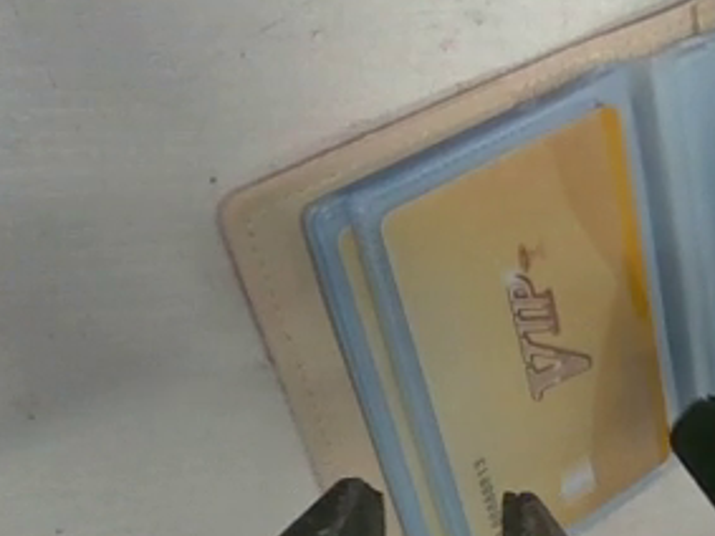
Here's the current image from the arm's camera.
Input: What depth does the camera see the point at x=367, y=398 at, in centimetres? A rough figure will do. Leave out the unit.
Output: 21
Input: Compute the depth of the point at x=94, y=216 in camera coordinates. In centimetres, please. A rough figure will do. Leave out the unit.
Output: 18
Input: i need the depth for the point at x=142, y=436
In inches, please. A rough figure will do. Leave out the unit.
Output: 8
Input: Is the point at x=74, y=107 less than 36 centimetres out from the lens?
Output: yep
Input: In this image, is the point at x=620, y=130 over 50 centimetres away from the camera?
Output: nope
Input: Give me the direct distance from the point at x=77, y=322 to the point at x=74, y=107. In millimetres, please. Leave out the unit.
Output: 34
